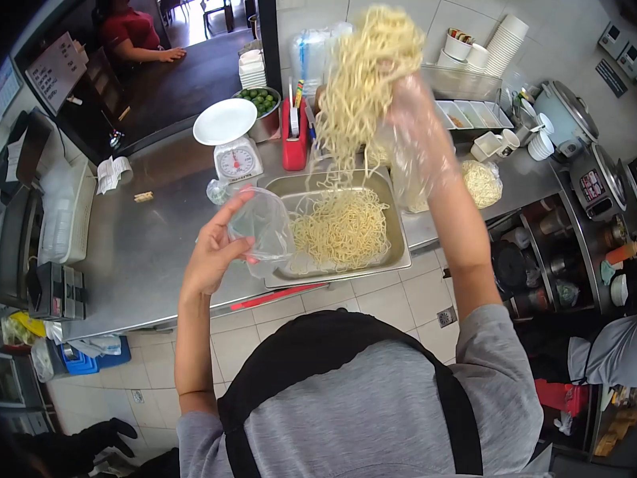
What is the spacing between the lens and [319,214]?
58.7 cm

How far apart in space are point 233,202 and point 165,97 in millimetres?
790

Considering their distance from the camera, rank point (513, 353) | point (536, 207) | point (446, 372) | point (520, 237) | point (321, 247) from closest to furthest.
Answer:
point (513, 353)
point (446, 372)
point (321, 247)
point (536, 207)
point (520, 237)

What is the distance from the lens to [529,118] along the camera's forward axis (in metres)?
0.68

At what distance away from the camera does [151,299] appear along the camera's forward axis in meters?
0.54

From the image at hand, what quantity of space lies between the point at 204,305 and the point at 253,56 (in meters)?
0.78

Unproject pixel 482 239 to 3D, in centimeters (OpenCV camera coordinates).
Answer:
(21.8, 0.0, 27.4)

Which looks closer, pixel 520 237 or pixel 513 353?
pixel 513 353

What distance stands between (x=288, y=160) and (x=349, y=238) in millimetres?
251

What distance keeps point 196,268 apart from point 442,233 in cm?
31.2

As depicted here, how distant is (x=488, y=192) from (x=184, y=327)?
30.57 inches

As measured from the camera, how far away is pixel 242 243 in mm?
288

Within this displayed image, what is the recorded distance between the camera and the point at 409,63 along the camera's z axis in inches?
6.60

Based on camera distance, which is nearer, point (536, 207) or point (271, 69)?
point (271, 69)

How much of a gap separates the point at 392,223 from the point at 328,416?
0.48 metres

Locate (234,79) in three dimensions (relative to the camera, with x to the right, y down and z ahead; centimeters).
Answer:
(-31.4, -57.4, 71.2)

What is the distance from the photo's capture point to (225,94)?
2.229 feet

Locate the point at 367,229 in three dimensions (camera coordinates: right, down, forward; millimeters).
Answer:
(112, -22, 550)

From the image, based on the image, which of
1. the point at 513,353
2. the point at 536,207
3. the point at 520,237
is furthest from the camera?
the point at 520,237

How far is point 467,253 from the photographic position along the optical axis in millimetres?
282

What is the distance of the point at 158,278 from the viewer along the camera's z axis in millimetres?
552

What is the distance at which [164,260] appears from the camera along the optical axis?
1.841 feet

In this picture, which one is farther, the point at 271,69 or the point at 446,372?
the point at 271,69
